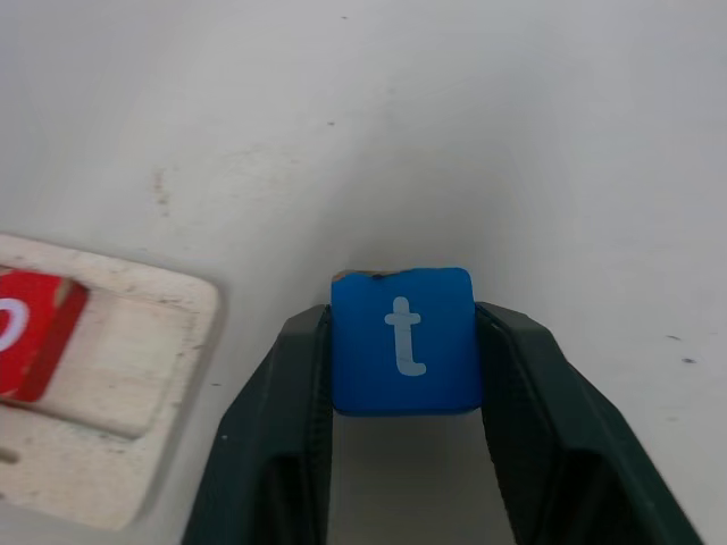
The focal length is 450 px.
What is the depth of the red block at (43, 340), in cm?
11.8
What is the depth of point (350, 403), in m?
0.087
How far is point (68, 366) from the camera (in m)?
0.108
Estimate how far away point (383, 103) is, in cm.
14.4
